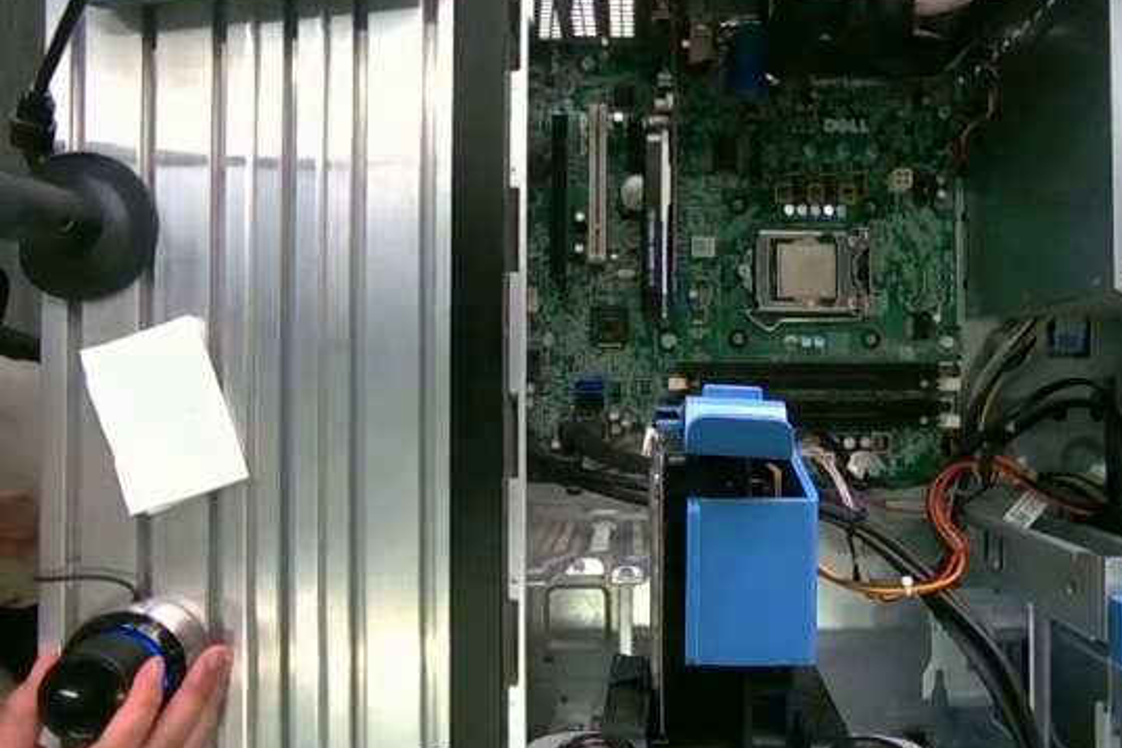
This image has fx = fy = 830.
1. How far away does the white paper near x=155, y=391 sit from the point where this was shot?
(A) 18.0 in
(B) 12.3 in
A
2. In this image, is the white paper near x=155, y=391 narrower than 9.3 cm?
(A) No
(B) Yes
B
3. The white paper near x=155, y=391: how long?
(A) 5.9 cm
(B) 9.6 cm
B
